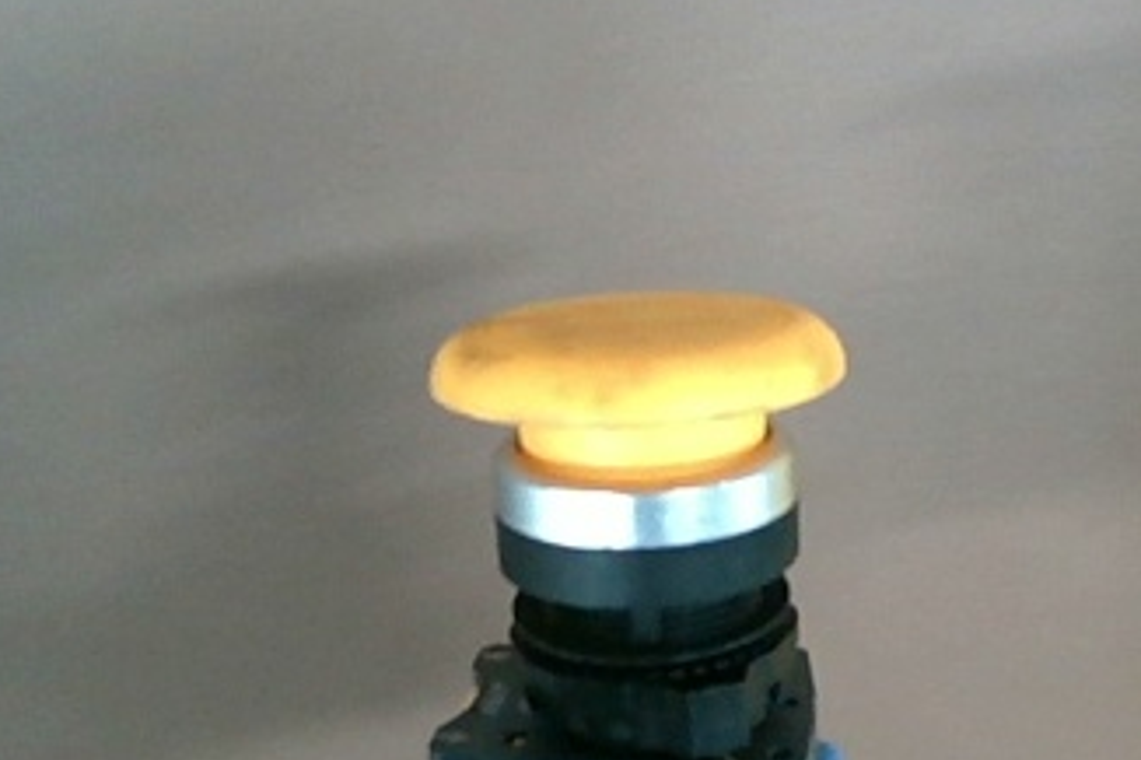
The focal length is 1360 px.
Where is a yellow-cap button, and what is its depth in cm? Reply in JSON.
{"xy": [624, 387], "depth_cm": 11.9}
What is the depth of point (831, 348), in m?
0.132
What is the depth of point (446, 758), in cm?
13.2
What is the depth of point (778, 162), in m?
0.234
